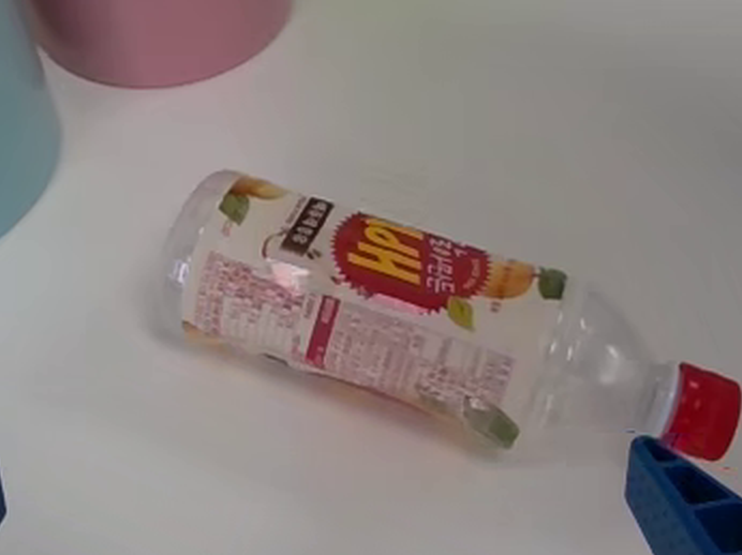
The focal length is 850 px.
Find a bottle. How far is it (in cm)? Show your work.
Position in the image: (502, 352)
Endpoints: (167, 249), (737, 424)
Size in pixels = sqrt((737 - 167)^2 + (424 - 249)^2) = 596 px
Physical size: about 20.9 cm
Distance = focal length * physical size / size in pixels = 850 * 20.9 / 596 = 29.8 cm
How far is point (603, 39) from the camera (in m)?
0.462
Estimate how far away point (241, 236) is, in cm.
30.7
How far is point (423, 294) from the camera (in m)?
0.291
